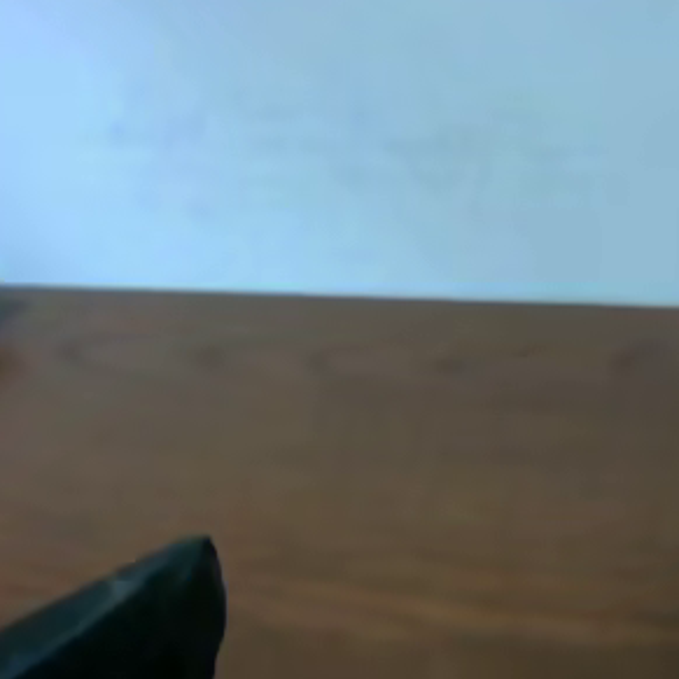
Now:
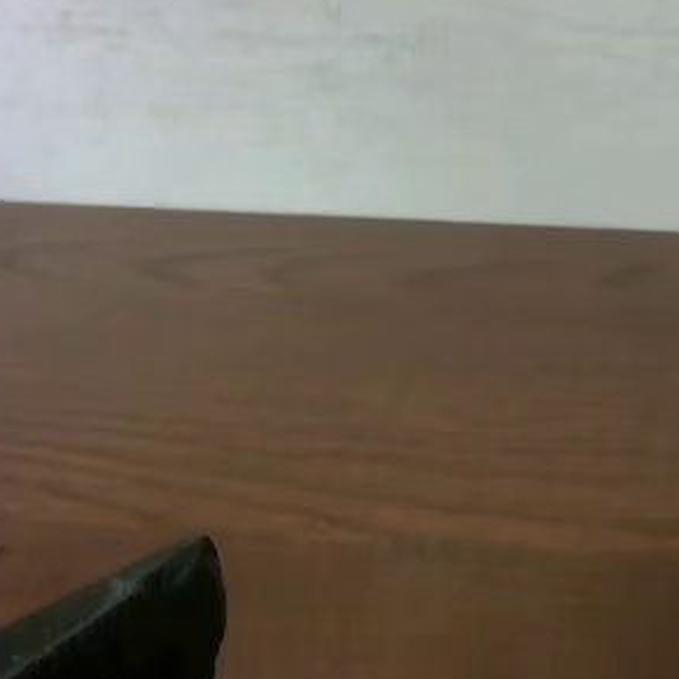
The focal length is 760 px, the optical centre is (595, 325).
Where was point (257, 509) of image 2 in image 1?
[317, 606]
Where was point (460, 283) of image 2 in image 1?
[482, 368]
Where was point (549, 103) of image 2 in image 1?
[560, 195]
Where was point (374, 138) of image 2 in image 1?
[399, 228]
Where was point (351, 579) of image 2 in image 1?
[402, 673]
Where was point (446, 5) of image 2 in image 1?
[465, 112]
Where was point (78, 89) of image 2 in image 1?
[127, 188]
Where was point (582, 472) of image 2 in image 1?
[598, 564]
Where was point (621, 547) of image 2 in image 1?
[634, 637]
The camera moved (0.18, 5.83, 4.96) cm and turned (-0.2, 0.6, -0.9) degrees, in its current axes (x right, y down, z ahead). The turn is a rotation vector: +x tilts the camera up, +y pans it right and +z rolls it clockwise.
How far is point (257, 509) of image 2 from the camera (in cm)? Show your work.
In image 1: (317, 606)
Lens distortion: small
With the camera's turn undone = (317, 606) rotated by (0.2, -0.6, 0.9) degrees = (304, 600)
Shift in y = 600 - 509 = 91 px
Pixels from centre = 600 - 325 = 275 px
Depth = (focal length * move down - pixels from centre * move ahead) / shift = (760 * 5.83 - 275 * 4.96) / 91 = (4430.8 - 1364) / 91 = 3066.8 / 91 = 33.7 cm
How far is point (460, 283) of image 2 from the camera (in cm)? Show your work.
In image 1: (482, 368)
Lens distortion: small
With the camera's turn undone = (482, 368) rotated by (0.2, -0.6, 0.9) degrees = (473, 364)
Shift in y = 364 - 283 = 81 px
Pixels from centre = 364 - 325 = 39 px
Depth = (focal length * move down - pixels from centre * move ahead) / shift = (760 * 5.83 - 39 * 4.96) / 81 = (4430.8 - 193.44) / 81 = 4237.36 / 81 = 52.3 cm
